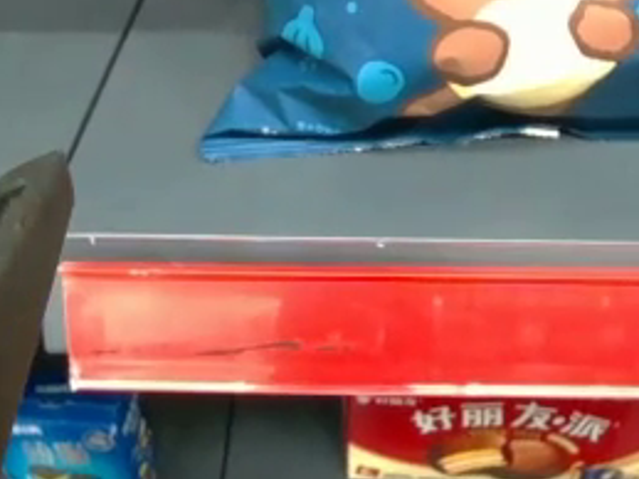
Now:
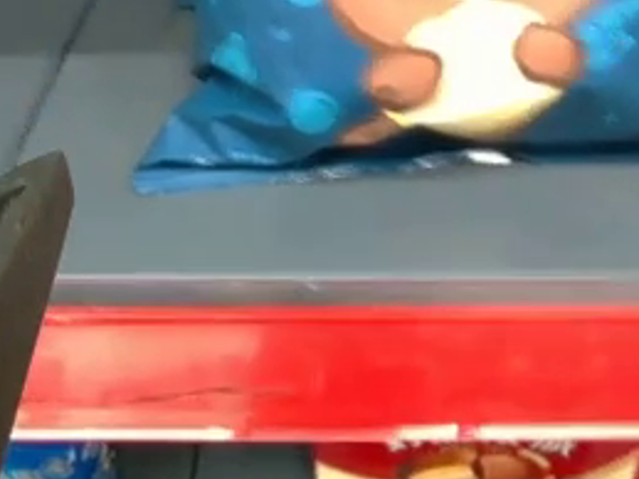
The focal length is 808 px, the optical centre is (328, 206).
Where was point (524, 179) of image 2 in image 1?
[579, 152]
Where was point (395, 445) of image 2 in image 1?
[426, 427]
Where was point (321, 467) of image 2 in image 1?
[353, 449]
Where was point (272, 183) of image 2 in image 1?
[335, 153]
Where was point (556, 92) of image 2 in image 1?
[611, 67]
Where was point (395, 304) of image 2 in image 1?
[457, 266]
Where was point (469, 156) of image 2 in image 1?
[525, 130]
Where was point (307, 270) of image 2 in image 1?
[372, 232]
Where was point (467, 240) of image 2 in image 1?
[524, 208]
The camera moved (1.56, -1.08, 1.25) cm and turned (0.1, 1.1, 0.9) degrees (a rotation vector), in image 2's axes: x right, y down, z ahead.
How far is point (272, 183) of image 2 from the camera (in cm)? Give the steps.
Match in image 1: (335, 153)
Lens distortion: small
Without the rotation = (335, 153) rotated by (-0.1, -1.1, -0.9) degrees = (319, 154)
Shift in x = 319 - 272 = 47 px
Pixels from centre = 319 - 328 = -9 px
Depth = (focal length * move right - pixels from centre * move ahead) / shift = (808 * 1.56 - (-9) * 1.25) / 47 = (1260.48 - (-11.25)) / 47 = 1271.73 / 47 = 27.1 cm
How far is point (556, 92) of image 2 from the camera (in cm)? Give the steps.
Match in image 1: (611, 67)
Lens distortion: small
Without the rotation = (611, 67) rotated by (-0.1, -1.1, -0.9) degrees = (591, 65)
Shift in x = 591 - 556 = 35 px
Pixels from centre = 591 - 328 = 263 px
Depth = (focal length * move right - pixels from centre * move ahead) / shift = (808 * 1.56 - 263 * 1.25) / 35 = (1260.48 - 328.75) / 35 = 931.73 / 35 = 26.6 cm
